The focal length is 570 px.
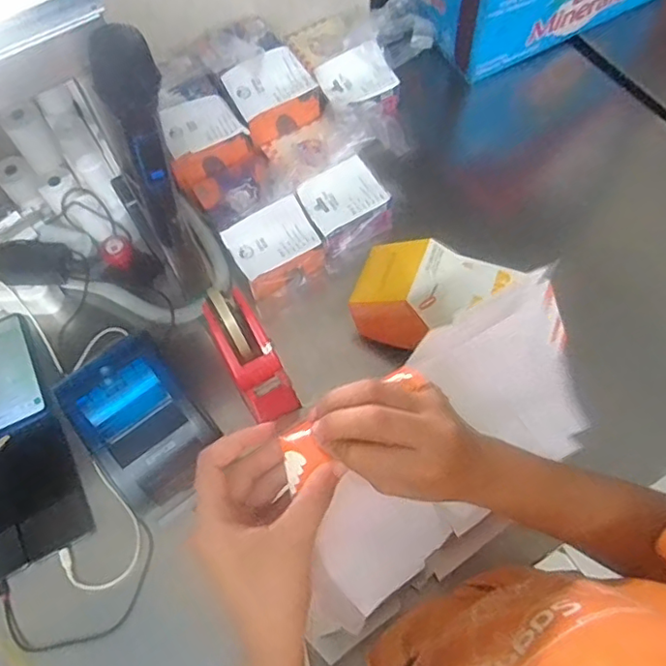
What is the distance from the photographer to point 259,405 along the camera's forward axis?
67.5 cm

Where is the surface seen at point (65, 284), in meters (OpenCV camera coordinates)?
(-0.353, -0.064, 0.741)

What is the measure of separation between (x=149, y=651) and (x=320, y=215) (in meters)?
0.546

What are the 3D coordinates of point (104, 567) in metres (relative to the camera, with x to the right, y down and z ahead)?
(-0.255, 0.261, 0.617)

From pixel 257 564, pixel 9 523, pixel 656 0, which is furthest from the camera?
pixel 656 0

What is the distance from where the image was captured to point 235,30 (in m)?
0.790

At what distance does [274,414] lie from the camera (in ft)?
2.230

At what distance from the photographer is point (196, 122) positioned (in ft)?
2.509

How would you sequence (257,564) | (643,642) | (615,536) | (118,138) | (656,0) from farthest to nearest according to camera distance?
(656,0) → (118,138) → (615,536) → (257,564) → (643,642)

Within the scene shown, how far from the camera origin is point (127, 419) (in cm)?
61.0

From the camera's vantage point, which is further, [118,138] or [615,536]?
[118,138]

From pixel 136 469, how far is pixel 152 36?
57.8 cm

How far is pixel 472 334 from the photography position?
0.537 metres

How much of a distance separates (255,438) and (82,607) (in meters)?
0.412

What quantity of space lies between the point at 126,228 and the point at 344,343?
33.4cm

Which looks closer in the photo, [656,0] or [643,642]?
[643,642]

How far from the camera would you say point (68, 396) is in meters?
0.593

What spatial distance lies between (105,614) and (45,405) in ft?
0.864

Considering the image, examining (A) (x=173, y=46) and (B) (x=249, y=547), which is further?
(A) (x=173, y=46)

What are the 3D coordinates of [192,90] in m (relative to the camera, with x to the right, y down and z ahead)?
(-0.192, -0.329, 0.780)

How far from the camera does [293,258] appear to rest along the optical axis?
73.5 cm

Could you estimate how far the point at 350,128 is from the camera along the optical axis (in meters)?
0.749

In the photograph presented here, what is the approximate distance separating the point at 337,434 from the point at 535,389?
0.279 metres
